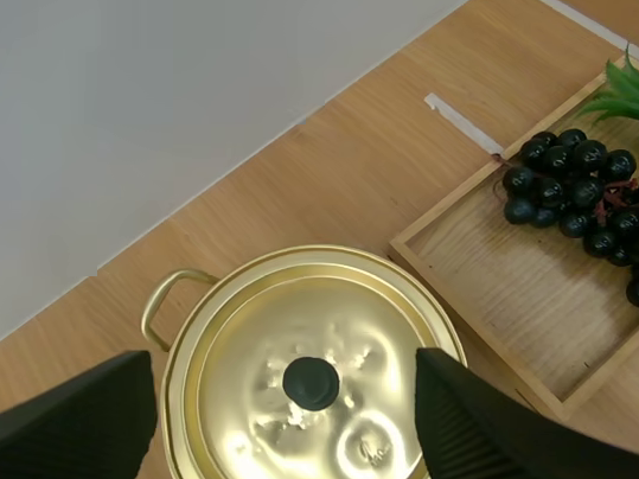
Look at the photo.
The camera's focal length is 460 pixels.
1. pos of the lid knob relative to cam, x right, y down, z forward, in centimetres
(-1.0, 6.4, 23.0)
